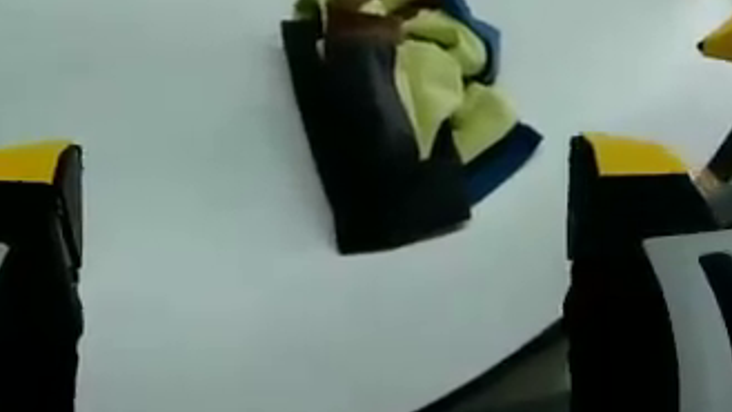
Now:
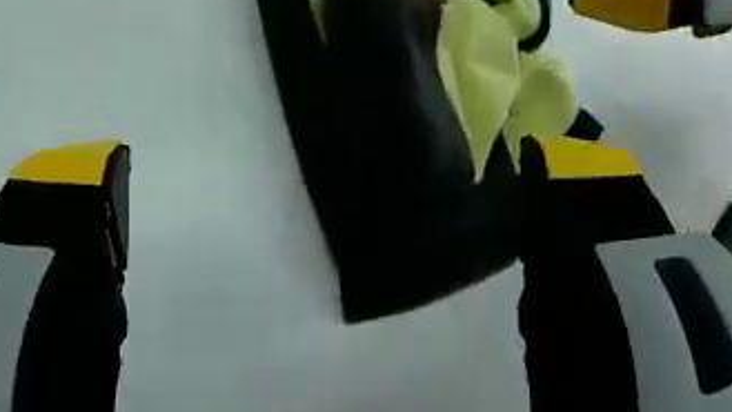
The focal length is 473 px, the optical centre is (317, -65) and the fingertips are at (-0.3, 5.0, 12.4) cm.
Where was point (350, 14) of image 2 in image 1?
[337, 53]
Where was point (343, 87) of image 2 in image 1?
[335, 100]
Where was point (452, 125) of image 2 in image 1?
[404, 124]
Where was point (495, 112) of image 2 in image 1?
[437, 117]
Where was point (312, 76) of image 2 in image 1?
[321, 101]
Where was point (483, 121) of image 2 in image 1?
[429, 122]
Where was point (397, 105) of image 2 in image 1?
[366, 108]
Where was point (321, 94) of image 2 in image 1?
[326, 112]
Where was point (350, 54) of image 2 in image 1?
[337, 81]
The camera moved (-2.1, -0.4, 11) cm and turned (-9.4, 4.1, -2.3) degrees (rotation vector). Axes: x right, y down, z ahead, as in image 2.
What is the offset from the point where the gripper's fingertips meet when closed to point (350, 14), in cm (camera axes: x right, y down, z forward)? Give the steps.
In image 1: (337, 53)
Lens distortion: small
Without the rotation = (337, 53) rotated by (9.4, -4.1, 2.3) degrees = (300, -27)
Shift in x = 300 - 350 = -50 px
Pixels from centre = 300 - 317 = -17 px
Depth = (focal length · move right - pixels from centre · move ahead) / shift = (473 · (-2.1) - (-17) · 11) / (-50) = (-993.3 - (-187)) / (-50) = -806.3 / (-50) = 16.1 cm
Right of the camera = (x - centre x) · depth / focal length = (350 - 317) · 16.1 / 473 = 1.1 cm
Down from the camera = (y - centre y) · depth / focal length = (14 - (-65)) · 16.1 / 473 = 2.7 cm
From the fingertips = (right, down, depth) - fingertips = (1.1, 2.7, 16.1) - (-0.3, 5.0, 12.4) = (1.4, -2.3, 3.7) cm
Between the fingers? no
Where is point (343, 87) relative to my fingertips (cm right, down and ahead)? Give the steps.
In image 1: (335, 100)
Lens distortion: small
Without the rotation = (335, 100) rotated by (9.4, -4.1, 2.3) degrees = (296, 17)
Shift in y = 17 - 87 = -70 px
Pixels from centre = 17 - (-65) = 82 px
Depth = (focal length · move down - pixels from centre · move ahead) / shift = (473 · (-0.4) - 82 · 11) / (-70) = (-189.2 - 902) / (-70) = -1091.2 / (-70) = 15.6 cm
Right of the camera ≈ 0.9 cm
Down from the camera ≈ 5.2 cm
From the fingertips = (right, down, depth) - fingertips = (0.9, 5.2, 15.6) - (-0.3, 5.0, 12.4) = (1.2, 0.2, 3.2) cm
Between the fingers? no
